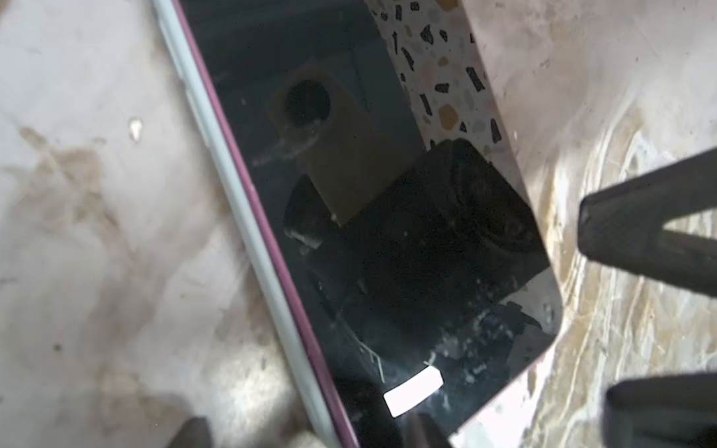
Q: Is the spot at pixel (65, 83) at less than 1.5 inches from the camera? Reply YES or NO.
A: NO
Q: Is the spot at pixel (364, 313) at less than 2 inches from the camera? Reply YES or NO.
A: NO
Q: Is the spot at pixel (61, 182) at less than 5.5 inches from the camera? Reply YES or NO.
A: YES
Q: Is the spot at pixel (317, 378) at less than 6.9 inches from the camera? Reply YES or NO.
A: YES
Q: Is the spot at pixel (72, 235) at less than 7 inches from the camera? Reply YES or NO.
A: YES
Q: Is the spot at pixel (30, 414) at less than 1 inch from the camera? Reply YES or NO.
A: NO
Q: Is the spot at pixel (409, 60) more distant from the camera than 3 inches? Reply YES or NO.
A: YES
